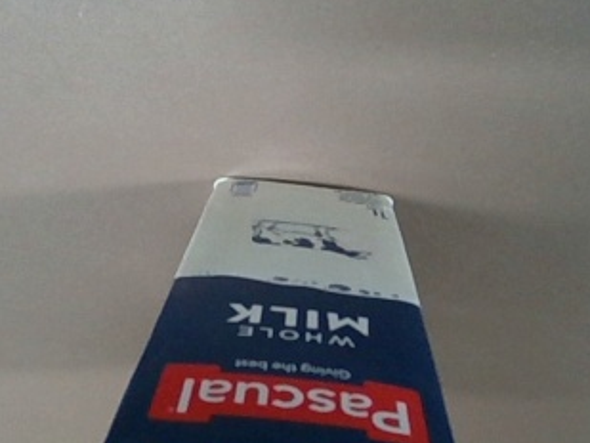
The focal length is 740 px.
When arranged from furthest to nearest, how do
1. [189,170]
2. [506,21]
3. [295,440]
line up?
[189,170] → [506,21] → [295,440]

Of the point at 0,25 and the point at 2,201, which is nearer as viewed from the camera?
the point at 0,25

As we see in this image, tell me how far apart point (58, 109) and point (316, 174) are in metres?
0.110

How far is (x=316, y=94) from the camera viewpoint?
0.987ft

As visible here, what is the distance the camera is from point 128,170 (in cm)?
31.2

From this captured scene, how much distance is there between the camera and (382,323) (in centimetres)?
19.1

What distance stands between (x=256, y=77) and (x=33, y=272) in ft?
0.437

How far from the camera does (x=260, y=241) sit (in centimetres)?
23.9

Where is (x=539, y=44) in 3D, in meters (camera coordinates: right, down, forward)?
(0.094, -0.068, 0.293)

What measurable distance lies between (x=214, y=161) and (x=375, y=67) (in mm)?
75

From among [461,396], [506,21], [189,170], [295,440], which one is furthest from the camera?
[461,396]

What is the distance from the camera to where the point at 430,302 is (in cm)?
32.9

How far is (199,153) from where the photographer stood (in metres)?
0.309

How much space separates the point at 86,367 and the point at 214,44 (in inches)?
6.34

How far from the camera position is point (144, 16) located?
29.2 centimetres

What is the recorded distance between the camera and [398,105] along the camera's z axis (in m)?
0.302

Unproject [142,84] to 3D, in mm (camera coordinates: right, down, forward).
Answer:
(-62, -55, 300)

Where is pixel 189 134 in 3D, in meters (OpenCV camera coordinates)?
(-0.043, -0.036, 0.307)

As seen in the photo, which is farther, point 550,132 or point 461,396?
point 461,396

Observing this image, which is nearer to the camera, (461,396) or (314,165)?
(314,165)

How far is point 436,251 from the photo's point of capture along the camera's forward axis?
0.321 metres

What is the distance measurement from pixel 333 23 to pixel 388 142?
0.052 m

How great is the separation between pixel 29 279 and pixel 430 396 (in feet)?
0.737
